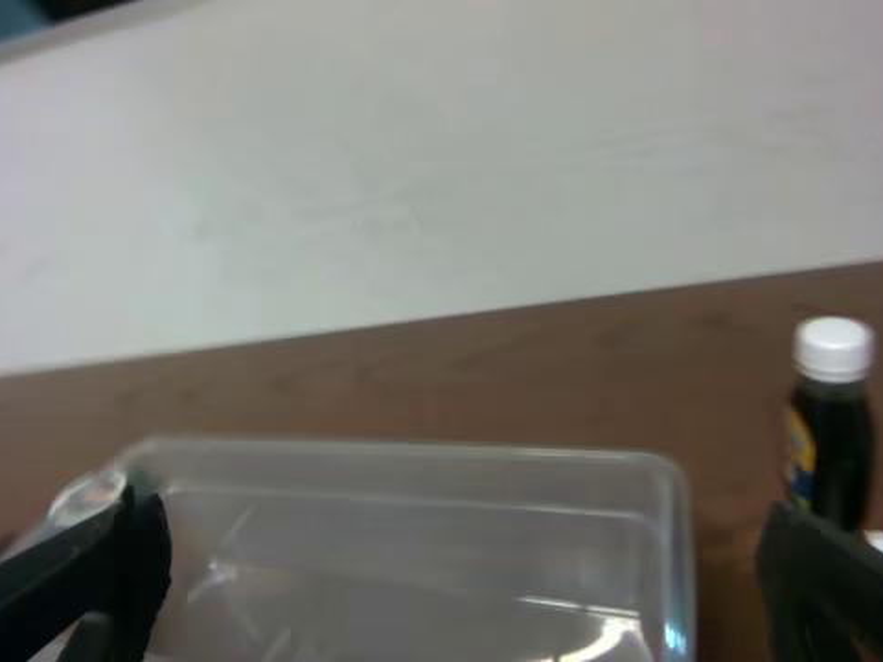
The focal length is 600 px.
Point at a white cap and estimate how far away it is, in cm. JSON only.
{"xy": [832, 339], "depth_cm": 27.8}
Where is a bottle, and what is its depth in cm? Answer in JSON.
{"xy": [828, 416], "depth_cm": 28.7}
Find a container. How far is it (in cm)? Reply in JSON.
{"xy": [370, 552], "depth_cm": 33.3}
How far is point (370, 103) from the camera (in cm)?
55.3
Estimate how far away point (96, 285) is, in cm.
72.7
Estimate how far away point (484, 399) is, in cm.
48.7
